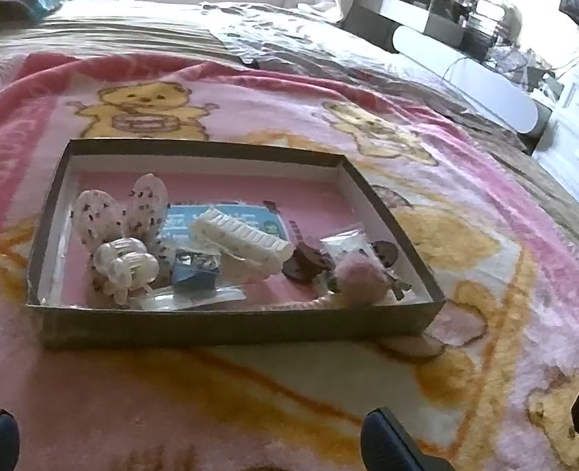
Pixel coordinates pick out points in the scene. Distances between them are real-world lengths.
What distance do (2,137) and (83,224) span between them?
264 millimetres

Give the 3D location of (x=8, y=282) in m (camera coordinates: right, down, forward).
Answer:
(-0.206, 0.030, 0.260)

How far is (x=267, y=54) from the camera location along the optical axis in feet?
2.916

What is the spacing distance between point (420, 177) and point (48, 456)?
57.6cm

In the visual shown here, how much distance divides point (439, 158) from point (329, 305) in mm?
499

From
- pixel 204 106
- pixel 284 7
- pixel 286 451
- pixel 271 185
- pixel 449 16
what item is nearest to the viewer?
pixel 286 451

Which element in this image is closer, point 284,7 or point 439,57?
point 439,57

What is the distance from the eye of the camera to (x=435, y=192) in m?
0.581

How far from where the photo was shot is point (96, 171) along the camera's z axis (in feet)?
1.280

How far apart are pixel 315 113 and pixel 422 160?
0.191 meters

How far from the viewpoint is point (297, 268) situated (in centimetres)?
34.5

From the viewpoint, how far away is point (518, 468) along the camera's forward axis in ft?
0.816

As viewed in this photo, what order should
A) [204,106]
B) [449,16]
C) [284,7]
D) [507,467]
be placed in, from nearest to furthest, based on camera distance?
1. [507,467]
2. [204,106]
3. [449,16]
4. [284,7]

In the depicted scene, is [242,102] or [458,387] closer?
[458,387]

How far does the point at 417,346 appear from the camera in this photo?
326 millimetres

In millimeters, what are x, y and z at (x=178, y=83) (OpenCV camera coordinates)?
(-168, -252, 643)

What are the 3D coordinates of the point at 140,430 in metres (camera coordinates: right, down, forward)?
(-0.079, 0.107, 0.204)

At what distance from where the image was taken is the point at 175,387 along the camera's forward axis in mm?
234

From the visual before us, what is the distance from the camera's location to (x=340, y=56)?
3.880 feet

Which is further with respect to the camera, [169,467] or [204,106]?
[204,106]

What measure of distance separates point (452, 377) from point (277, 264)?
168mm

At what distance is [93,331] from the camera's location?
0.229 metres

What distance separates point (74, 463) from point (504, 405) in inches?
12.60
